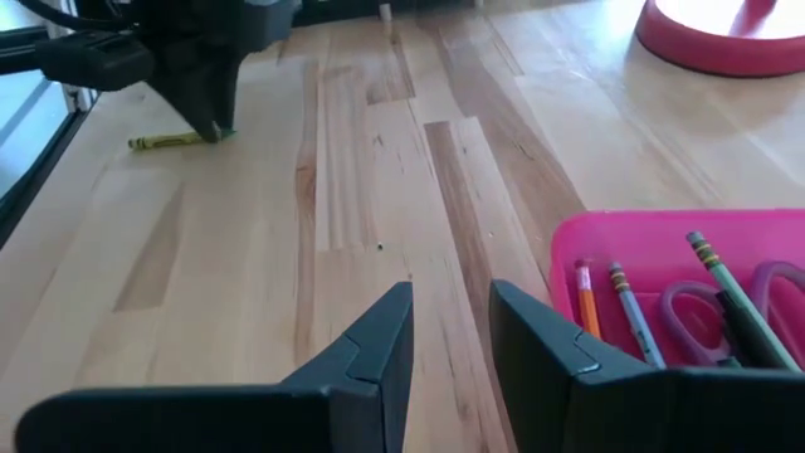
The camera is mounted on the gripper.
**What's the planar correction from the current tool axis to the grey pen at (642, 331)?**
Right: 98 mm, down: 57 mm.

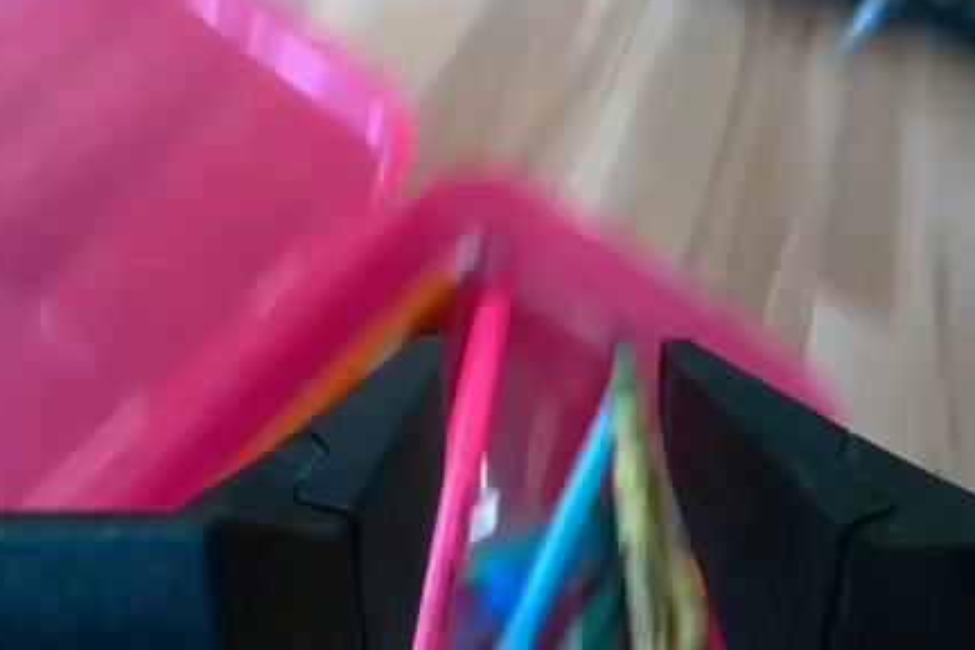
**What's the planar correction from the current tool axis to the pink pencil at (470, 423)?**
Left: 18 mm, down: 58 mm.

